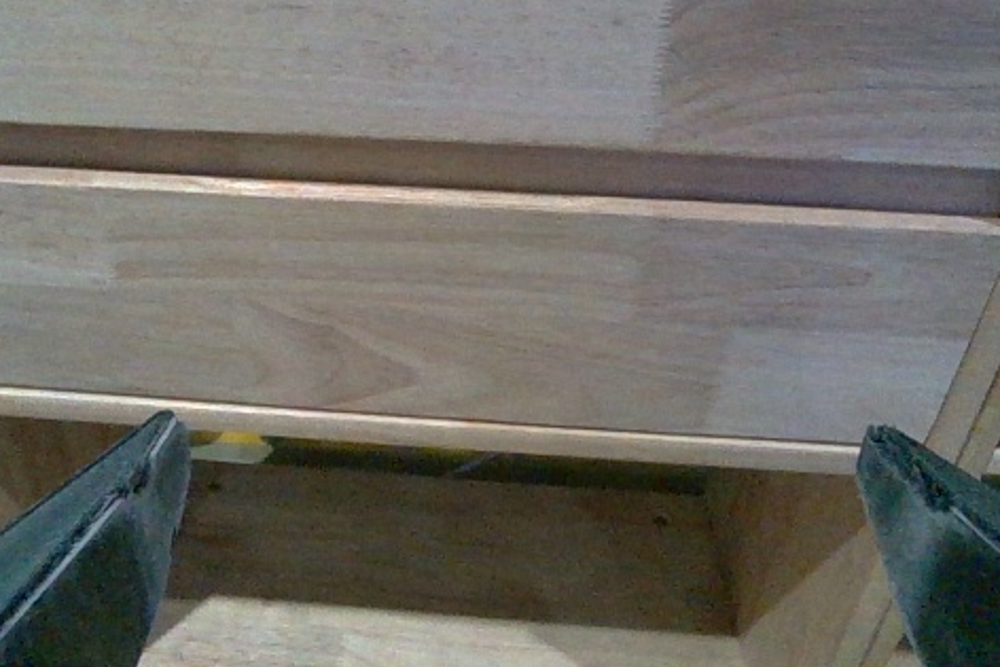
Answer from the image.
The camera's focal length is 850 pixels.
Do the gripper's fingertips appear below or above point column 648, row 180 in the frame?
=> The gripper's fingertips appear below point column 648, row 180 in the frame.
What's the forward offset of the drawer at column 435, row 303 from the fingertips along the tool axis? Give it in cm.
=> I'd say 26.8cm.
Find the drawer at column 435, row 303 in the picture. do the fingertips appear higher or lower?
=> The fingertips are lower in the picture.
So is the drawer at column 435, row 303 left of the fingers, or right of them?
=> I'd say left.
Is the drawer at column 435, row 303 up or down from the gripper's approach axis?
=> Move down.
